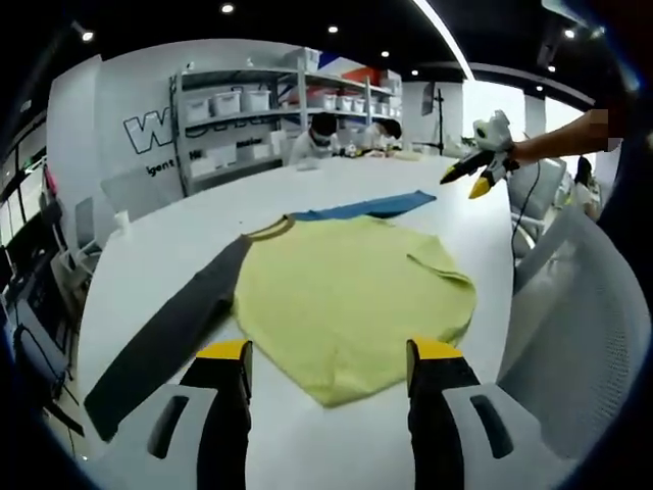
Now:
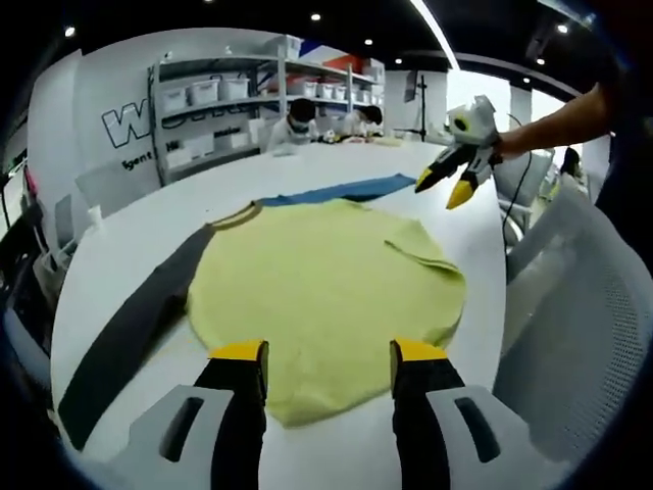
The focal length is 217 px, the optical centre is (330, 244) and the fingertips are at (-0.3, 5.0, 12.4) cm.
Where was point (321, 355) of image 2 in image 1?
[352, 350]
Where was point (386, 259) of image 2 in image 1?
[407, 271]
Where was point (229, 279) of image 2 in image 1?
[269, 286]
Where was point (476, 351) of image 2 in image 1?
[484, 348]
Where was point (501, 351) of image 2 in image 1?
[505, 350]
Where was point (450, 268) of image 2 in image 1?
[463, 279]
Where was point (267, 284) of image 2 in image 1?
[305, 291]
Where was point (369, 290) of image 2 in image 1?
[393, 297]
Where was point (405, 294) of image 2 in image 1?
[424, 300]
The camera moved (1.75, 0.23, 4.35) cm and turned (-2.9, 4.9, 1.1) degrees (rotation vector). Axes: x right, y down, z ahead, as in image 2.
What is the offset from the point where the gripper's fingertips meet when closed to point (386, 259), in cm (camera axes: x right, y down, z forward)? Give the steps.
Match in image 1: (407, 271)
Lens distortion: small
With the camera's turn undone = (407, 271) rotated by (2.9, -4.9, -1.1) degrees = (387, 258)
Parallax in x = 387 - 386 = 1 px, too small to triangulate
Estimated depth: about 28.1 cm
Right of the camera: about 7.4 cm
Down from the camera: about 2.1 cm
From the fingertips = (right, down, depth) - fingertips = (7.4, 2.1, 28.1) - (-0.3, 5.0, 12.4) = (7.7, -2.9, 15.7) cm
If I closed now, would that point be between the fingertips? no
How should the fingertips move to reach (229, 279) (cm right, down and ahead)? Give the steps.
Match in image 1: (269, 286)
Lens distortion: too large to triangulate
Estimated depth: about 25.1 cm
Right of the camera: about -12.8 cm
Down from the camera: about 4.4 cm
From the fingertips = (right, down, depth) - fingertips = (-12.8, 4.4, 25.1) - (-0.3, 5.0, 12.4) = (-12.5, -0.6, 12.7) cm
If I closed now, would that point be between the fingertips? no
